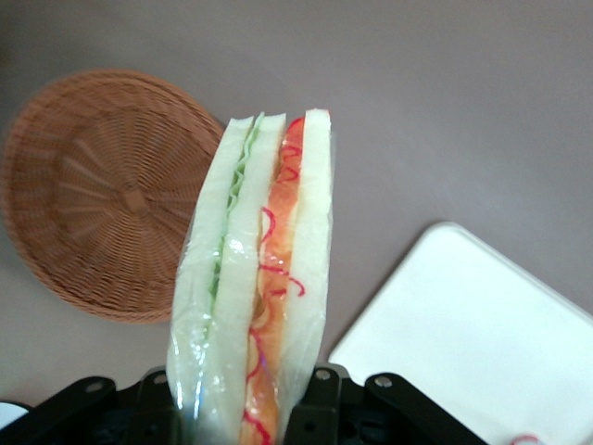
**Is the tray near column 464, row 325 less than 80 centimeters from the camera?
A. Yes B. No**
A. Yes

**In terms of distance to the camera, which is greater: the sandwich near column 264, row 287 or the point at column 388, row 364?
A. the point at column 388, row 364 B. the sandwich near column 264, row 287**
A. the point at column 388, row 364

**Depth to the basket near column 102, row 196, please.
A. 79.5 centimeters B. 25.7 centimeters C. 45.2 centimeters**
C. 45.2 centimeters

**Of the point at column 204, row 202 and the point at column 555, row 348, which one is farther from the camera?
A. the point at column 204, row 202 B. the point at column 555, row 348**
B. the point at column 555, row 348

